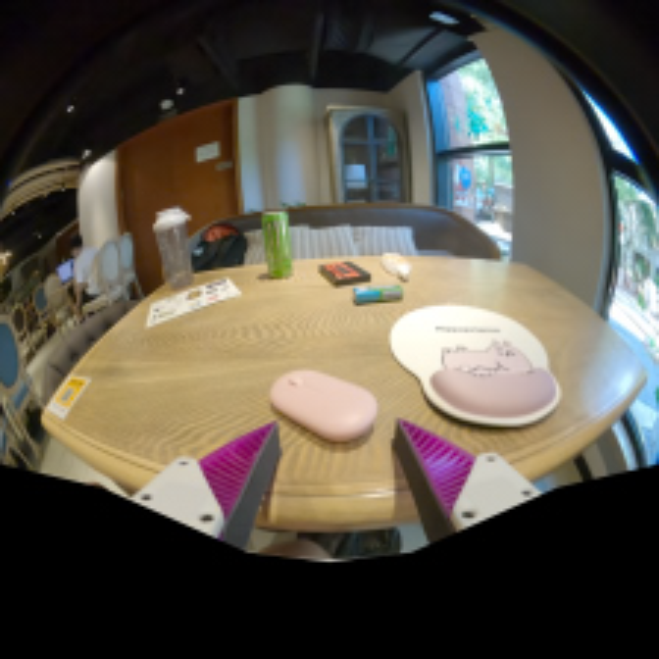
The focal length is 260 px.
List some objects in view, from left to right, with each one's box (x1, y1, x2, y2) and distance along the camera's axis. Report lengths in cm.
- white chair: [118, 232, 144, 297], 234.2 cm
- small white object: [129, 456, 224, 538], 6.8 cm
- white paper sheet: [147, 279, 241, 327], 53.5 cm
- small white object: [153, 206, 191, 232], 49.2 cm
- black backpack: [191, 232, 247, 271], 131.1 cm
- small white object: [197, 141, 221, 162], 229.0 cm
- striped cushion: [244, 227, 359, 265], 129.6 cm
- green can: [262, 212, 291, 279], 50.1 cm
- pink computer mouse: [271, 371, 377, 441], 20.1 cm
- striped cushion: [353, 227, 418, 256], 131.6 cm
- small white object: [382, 253, 412, 282], 54.5 cm
- cat mouse pad: [391, 306, 562, 427], 25.3 cm
- small white object: [450, 453, 541, 530], 6.7 cm

